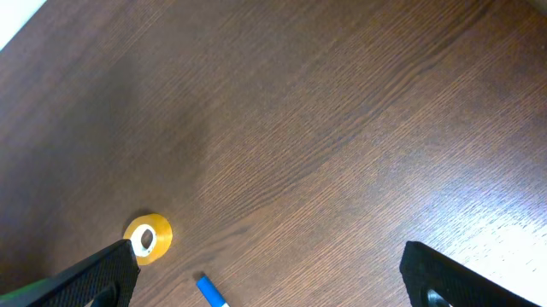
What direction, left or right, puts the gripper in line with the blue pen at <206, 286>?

The blue pen at <206, 286>? left.

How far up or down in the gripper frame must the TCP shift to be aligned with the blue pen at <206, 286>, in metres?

The gripper's vertical error to the blue pen at <206, 286>, expressed in its own frame, is 0.195 metres down.

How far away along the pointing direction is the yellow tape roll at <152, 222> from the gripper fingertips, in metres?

Around 0.185 metres forward.

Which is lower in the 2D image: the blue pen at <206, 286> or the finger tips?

In the 2D image, the blue pen at <206, 286> appears lower than the finger tips.

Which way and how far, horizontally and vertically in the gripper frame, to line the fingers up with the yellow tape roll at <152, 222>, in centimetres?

You'd move 13.9 centimetres to the left and 13.6 centimetres down.

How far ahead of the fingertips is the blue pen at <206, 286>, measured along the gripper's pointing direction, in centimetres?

14.8 centimetres forward.

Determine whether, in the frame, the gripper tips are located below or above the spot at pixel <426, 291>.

The gripper tips appear above the spot at pixel <426, 291> in the frame.

